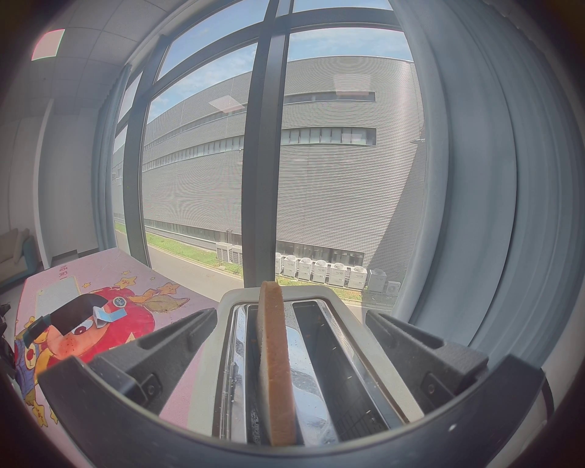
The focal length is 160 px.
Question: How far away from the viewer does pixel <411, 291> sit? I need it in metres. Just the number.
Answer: 0.327

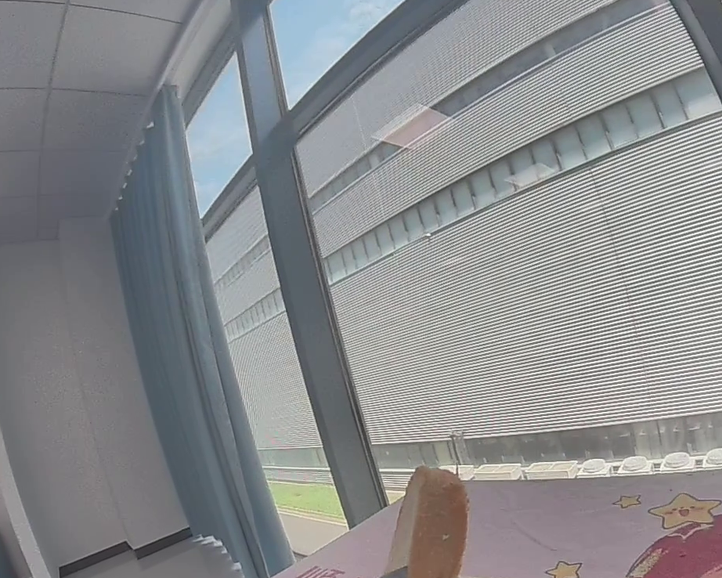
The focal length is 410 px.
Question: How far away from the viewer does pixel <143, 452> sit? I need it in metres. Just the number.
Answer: 2.851

